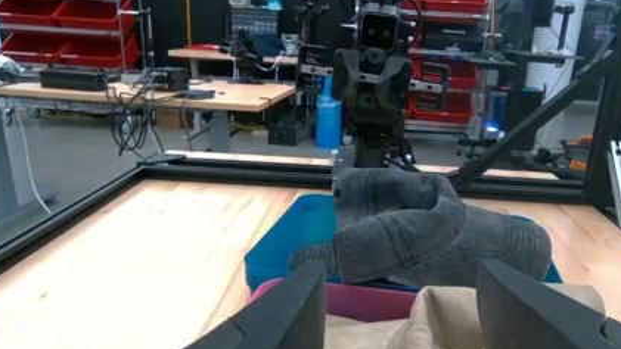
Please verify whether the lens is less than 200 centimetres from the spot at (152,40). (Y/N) N
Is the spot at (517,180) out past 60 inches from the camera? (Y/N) N
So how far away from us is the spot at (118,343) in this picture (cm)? 38.7 centimetres
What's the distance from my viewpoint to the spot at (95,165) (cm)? 327.1 centimetres
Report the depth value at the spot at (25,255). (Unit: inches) 20.8 inches
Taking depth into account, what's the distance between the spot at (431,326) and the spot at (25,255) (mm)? 460 millimetres
